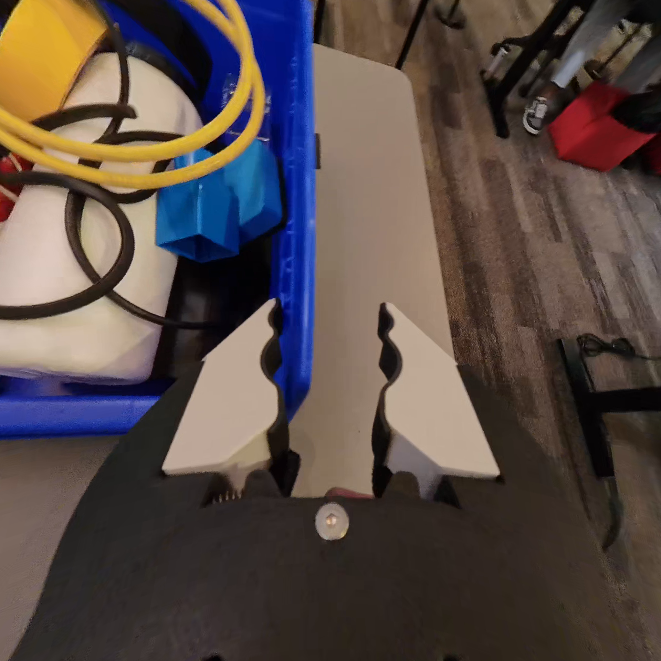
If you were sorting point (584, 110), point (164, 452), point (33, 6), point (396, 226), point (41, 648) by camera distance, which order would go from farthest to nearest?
point (584, 110) > point (396, 226) > point (33, 6) > point (164, 452) > point (41, 648)

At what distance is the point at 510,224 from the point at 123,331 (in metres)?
1.747

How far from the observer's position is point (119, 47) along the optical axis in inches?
5.75

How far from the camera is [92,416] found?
0.117 metres

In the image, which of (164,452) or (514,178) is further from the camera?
(514,178)

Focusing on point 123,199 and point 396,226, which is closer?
point 123,199

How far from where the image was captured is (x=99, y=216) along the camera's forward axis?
13.4 centimetres

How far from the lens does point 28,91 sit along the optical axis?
0.138 meters

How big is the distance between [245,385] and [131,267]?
104mm

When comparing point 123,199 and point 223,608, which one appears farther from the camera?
point 123,199

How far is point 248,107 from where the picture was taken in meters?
0.228

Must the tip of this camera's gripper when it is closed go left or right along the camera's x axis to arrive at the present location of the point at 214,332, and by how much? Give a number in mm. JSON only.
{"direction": "left", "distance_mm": 83}

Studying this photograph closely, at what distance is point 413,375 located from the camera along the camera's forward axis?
8.7 centimetres

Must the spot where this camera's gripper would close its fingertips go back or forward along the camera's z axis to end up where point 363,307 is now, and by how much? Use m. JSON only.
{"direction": "forward", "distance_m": 0.082}

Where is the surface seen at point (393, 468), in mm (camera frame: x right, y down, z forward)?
(17, 37, 74)

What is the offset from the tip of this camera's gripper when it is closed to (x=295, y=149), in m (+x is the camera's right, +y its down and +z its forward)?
(-0.020, -0.090, 0.008)

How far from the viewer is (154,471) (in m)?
0.061

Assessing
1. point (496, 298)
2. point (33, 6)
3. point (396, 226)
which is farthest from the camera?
point (496, 298)

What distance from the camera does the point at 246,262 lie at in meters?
0.218

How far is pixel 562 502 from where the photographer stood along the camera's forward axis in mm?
56

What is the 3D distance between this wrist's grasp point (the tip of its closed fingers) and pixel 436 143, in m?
1.765

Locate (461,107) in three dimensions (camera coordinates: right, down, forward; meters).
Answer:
(0.783, -1.334, 1.657)

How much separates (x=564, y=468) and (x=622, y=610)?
0.457 m

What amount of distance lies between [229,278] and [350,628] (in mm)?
208

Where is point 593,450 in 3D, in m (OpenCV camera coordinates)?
(1.045, 0.479, 1.104)

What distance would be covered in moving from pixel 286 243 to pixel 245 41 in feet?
0.333

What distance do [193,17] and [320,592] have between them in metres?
0.313
